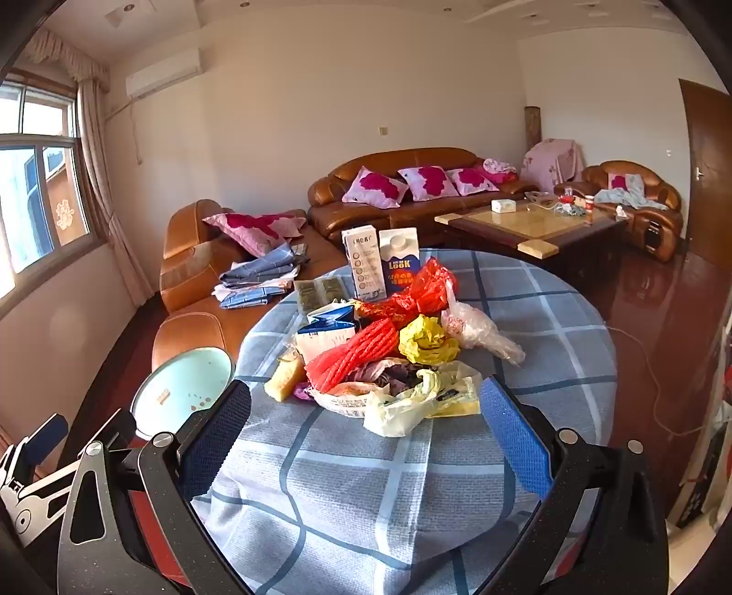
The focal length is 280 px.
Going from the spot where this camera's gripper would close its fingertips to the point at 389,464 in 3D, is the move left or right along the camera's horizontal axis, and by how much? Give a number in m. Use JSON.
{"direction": "right", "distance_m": 0.024}

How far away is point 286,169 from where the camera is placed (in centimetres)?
252.2

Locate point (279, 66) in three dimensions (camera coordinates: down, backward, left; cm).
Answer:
(-235.6, -202.8, 82.9)

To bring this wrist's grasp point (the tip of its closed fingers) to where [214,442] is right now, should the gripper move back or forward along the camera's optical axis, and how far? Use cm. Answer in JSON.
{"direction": "back", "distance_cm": 5.2}

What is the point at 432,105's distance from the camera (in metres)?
2.69

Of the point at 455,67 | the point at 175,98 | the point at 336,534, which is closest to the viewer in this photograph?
the point at 336,534

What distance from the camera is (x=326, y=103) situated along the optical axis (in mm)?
2367

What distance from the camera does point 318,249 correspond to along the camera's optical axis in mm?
1589

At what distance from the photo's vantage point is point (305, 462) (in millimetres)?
240

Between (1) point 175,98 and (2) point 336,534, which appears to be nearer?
(2) point 336,534

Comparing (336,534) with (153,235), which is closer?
(336,534)

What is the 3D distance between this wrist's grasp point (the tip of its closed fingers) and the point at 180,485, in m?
0.09

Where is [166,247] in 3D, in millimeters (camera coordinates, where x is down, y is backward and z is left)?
(-313, -1355, 1149)

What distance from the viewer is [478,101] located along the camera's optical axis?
9.282 ft

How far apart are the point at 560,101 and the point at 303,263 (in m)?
4.29

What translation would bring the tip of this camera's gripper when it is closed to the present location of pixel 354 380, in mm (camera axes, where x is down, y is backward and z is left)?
(52, -178, 9)

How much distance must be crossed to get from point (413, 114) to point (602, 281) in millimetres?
2599

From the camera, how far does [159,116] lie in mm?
1787

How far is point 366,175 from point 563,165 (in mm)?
2614

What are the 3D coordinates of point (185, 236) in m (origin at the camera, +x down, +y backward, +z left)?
(-0.372, -1.380, 1.020)

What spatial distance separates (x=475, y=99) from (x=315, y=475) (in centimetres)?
410.7

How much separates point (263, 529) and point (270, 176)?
2817 mm

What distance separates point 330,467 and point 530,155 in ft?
13.75

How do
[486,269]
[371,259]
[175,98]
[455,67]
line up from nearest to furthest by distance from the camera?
[371,259], [486,269], [175,98], [455,67]

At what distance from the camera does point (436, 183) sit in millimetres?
2390

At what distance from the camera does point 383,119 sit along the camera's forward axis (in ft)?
8.61

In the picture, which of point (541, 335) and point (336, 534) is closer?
point (336, 534)
